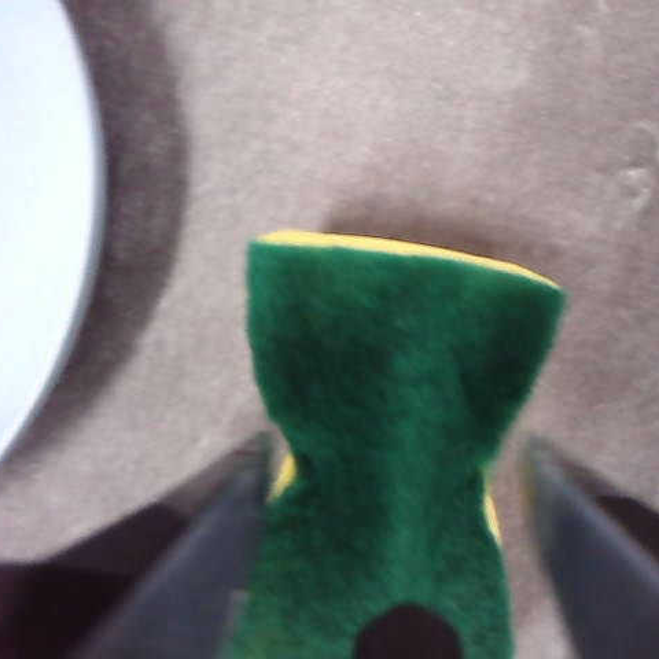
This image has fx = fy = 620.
[INFO] measured fingertip distance to the sponge at 401,350: 2.4 cm
